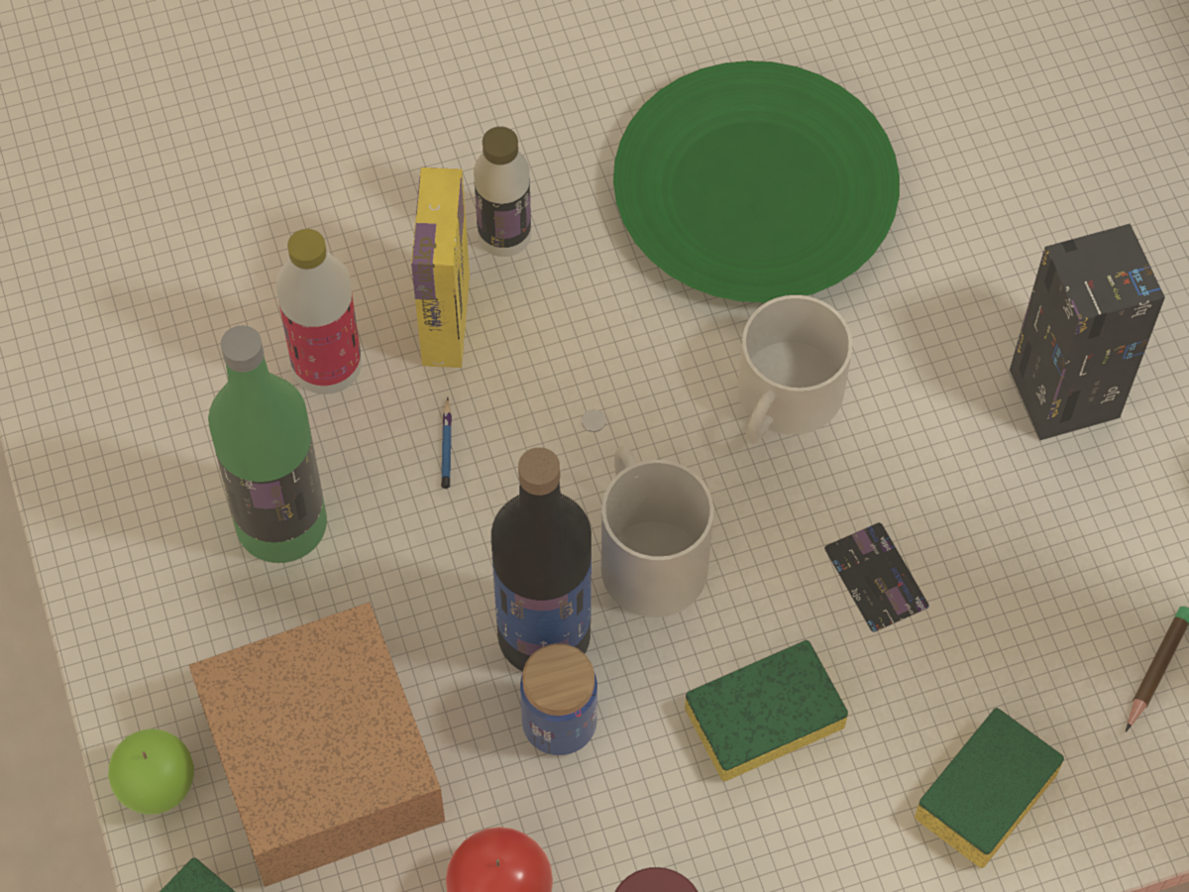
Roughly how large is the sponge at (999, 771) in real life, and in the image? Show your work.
True size ≈ 11.0 cm
Opposite edges: (945, 841), (1031, 733)
Size in pixels = √((1031 - 945)² + (841 - 733)²) = 138 px
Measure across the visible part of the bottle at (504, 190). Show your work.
True size ≈ 4.6 cm
Opposite edges: (475, 192), (529, 190)
Size in pixels = √((529 - 475)² + (192 - 190)²) = 54 px
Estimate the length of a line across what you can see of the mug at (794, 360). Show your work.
True size ≈ 11.5 cm
Opposite edges: (788, 433), (801, 296)
Size in pixels = √((801 - 788)² + (433 - 296)²) = 138 px
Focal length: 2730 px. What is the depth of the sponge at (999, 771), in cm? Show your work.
Depth = focal length × true size / size in pixels = 2730 × 11.0 / 138 = 217.6 cm
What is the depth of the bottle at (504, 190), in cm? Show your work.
Depth = focal length × true size / size in pixels = 2730 × 4.6 / 54 = 232.6 cm
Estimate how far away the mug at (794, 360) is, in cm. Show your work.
Depth = focal length × true size / size in pixels = 2730 × 11.5 / 138 = 227.5 cm
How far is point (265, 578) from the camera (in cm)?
223.9
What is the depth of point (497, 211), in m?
2.316
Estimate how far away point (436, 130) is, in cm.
244.2
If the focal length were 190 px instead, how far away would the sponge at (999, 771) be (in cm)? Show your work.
Depth = focal length × true size / size in pixels = 190 × 11.0 / 138 = 15.1 cm
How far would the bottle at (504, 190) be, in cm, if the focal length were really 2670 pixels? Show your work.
Depth = focal length × true size / size in pixels = 2670 × 4.6 / 54 = 227.4 cm
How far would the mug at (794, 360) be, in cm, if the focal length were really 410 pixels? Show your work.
Depth = focal length × true size / size in pixels = 410 × 11.5 / 138 = 34.2 cm
